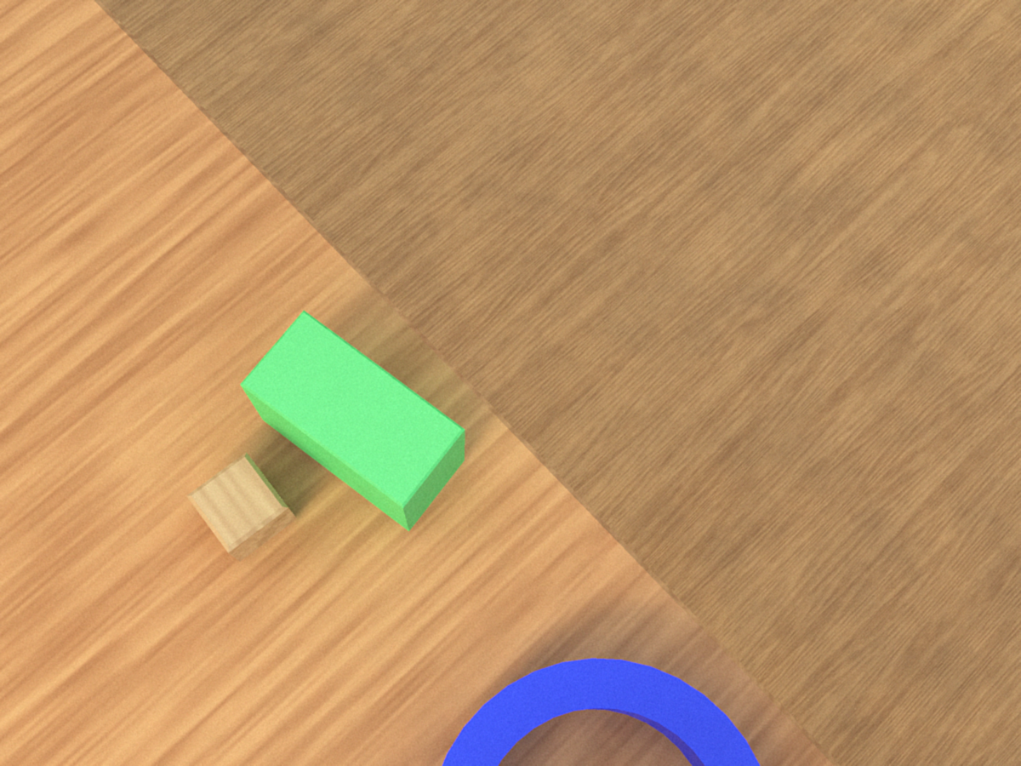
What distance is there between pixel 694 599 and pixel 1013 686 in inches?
11.08

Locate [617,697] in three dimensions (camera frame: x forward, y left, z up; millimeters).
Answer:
(364, -33, -97)

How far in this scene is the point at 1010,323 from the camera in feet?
3.631

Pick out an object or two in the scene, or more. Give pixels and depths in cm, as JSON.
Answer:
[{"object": "cube", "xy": [242, 507], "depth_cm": 37.6}]

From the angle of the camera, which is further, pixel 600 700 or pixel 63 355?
pixel 63 355

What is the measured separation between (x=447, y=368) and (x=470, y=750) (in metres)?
0.130

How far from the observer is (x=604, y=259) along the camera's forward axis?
3.636 feet

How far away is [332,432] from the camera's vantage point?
36.1 centimetres

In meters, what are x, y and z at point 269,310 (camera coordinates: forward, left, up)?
(0.419, 0.086, 0.026)

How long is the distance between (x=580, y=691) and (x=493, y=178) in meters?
0.817

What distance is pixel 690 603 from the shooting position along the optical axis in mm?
1022

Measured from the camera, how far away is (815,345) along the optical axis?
43.02 inches

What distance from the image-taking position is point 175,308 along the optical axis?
418 mm

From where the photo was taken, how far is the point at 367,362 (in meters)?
0.368

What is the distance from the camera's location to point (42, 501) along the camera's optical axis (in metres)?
0.397

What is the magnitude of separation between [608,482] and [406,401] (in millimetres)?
699

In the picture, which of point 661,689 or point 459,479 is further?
point 459,479

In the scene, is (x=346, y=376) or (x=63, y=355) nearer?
(x=346, y=376)
